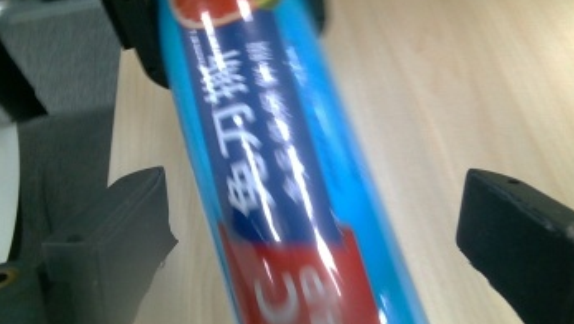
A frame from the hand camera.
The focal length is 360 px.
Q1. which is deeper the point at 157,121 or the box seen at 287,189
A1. the point at 157,121

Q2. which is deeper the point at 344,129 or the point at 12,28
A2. the point at 12,28

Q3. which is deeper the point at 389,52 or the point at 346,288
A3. the point at 389,52

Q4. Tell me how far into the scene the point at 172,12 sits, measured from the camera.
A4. Its depth is about 12.0 cm.

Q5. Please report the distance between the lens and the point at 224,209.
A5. Roughly 10.7 cm from the viewpoint.

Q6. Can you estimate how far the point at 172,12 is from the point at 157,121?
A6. Straight line: 15.6 cm.

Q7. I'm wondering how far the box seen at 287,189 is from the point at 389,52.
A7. Roughly 21.6 cm in a straight line.

